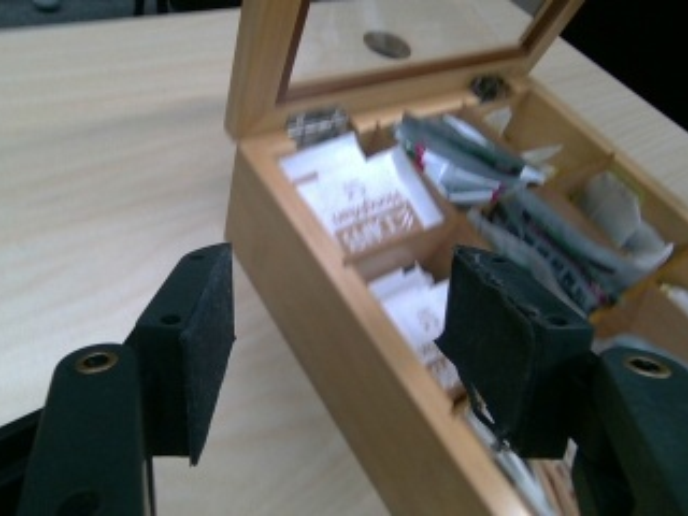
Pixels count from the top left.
### Estimate the camera's range to point (284, 67). Roughly is fine. Spell it out.
Twenty-one centimetres.

### Estimate the camera's range to the tea box located at (321, 312). Roughly is fine. Spell it out.
Twenty centimetres.

### Estimate the camera's range to point (521, 140). Roughly is fine. Spell it out.
Thirty-four centimetres.

